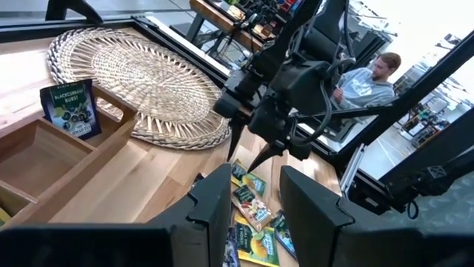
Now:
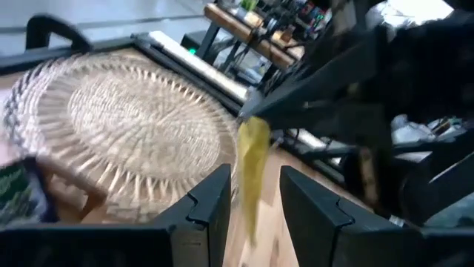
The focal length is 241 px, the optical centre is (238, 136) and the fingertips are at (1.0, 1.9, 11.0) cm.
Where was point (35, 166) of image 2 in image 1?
[90, 88]
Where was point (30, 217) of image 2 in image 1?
[86, 123]
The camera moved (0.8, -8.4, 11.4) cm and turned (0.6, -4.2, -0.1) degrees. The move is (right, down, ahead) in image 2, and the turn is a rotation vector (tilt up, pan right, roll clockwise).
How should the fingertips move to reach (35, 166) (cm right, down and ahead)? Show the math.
In image 1: (90, 88)
Lens distortion: small
Corrected for the turn = (90, 88) rotated by (-0.6, 4.2, 0.1) degrees = (114, 92)
Shift in x = 114 − 35 = 79 px
Pixels from centre = 114 − 238 = -124 px
Depth = (focal length × move right − pixels from centre × move ahead) ÷ shift = (241 × 0.8 − (-124) × 11.4) ÷ 79 = (192.8 − (-1413.6)) ÷ 79 = 1606.4 ÷ 79 = 20.3 cm
Right of the camera ≈ -17.4 cm
Down from the camera ≈ 2.6 cm
From the fingertips = (right, down, depth) − fingertips = (-17.4, 2.6, 20.3) − (1.0, 1.9, 11.0) = (-18.4, 0.7, 9.3) cm
Would closing now pinch that exact spot? no
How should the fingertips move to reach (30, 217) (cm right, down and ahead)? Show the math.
In image 1: (86, 123)
Lens distortion: small
Corrected for the turn = (86, 123) rotated by (-0.6, 4.2, 0.1) degrees = (110, 126)
Shift in y = 126 − 217 = -91 px
Pixels from centre = 126 − 136 = -10 px
Depth = (focal length × move down − pixels from centre × move ahead) ÷ shift = (241 × (-8.4) − (-10) × 11.4) ÷ (-91) = (-2024.4 − (-114)) ÷ (-91) = -1910.4 ÷ (-91) = 21.0 cm
Right of the camera ≈ -18.4 cm
Down from the camera ≈ 7.2 cm
From the fingertips = (right, down, depth) − fingertips = (-18.4, 7.2, 21.0) − (1.0, 1.9, 11.0) = (-19.4, 5.3, 10.0) cm
Would closing now pinch that exact spot? no
